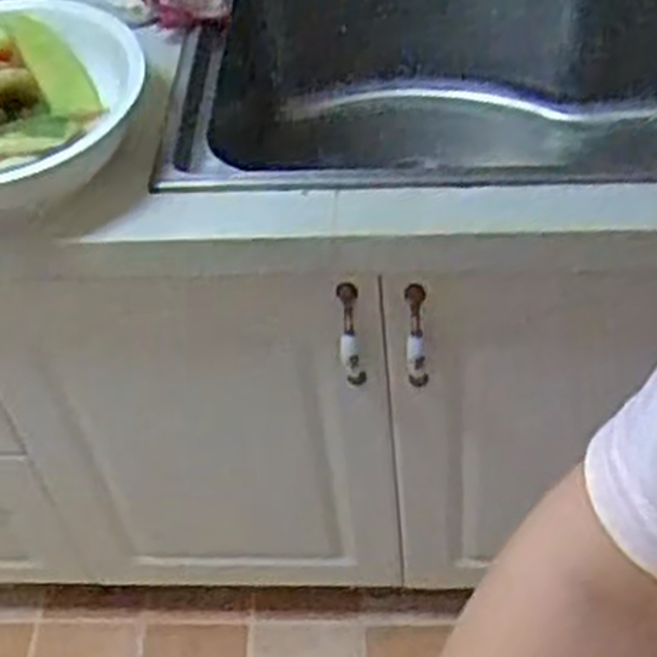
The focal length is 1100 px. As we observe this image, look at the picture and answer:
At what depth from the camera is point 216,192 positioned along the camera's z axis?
897mm

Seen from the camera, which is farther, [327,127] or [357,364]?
[327,127]

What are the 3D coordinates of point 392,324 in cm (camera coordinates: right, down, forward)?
(5.5, -0.3, 94.9)

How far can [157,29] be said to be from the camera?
1.045 m

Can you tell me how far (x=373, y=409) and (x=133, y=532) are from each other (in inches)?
14.92

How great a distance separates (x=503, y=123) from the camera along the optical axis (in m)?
1.190

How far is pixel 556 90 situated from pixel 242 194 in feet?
1.473

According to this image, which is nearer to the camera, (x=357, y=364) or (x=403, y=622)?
(x=357, y=364)

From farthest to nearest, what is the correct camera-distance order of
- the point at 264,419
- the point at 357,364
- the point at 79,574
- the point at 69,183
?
the point at 79,574, the point at 264,419, the point at 357,364, the point at 69,183

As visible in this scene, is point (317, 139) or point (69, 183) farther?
point (317, 139)

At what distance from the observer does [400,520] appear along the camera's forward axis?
120.7 centimetres

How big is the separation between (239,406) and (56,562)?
40.4cm

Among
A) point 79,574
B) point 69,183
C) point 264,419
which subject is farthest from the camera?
point 79,574

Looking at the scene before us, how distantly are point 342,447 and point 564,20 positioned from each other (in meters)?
0.495

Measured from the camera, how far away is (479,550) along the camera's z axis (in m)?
1.227

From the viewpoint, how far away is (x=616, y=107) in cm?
116.6

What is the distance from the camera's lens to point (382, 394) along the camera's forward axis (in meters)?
1.037

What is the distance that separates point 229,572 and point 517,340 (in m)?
0.554

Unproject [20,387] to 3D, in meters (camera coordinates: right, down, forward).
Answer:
(-0.300, 0.058, 1.072)

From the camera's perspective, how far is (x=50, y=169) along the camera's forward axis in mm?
826

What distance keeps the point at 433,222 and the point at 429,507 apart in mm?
420

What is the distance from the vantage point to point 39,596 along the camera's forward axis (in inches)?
57.72

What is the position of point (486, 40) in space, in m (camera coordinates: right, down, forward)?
(0.165, -0.300, 1.160)
